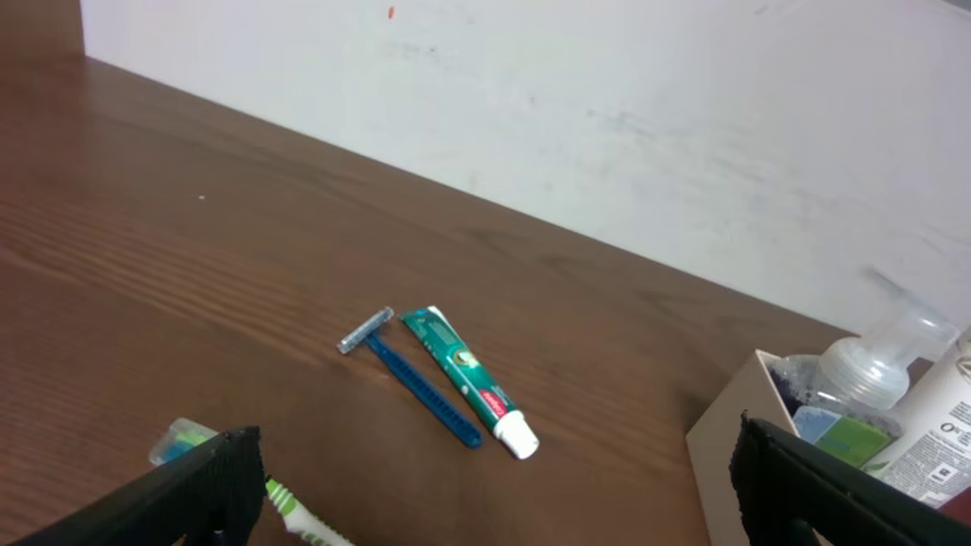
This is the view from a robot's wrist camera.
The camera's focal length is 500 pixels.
Input: From the jaws, how far left or right is the green toothpaste tube at pixel (474, 381) in cm? Use a full sentence.
Output: The TCP must translate sideways to align with the green toothpaste tube at pixel (474, 381), by 1.0cm to the left.
Input: Quick one: depth of the green toothpaste tube at pixel (474, 381) in cm? Use a full sentence.
Output: The scene depth at the green toothpaste tube at pixel (474, 381) is 32.2cm.
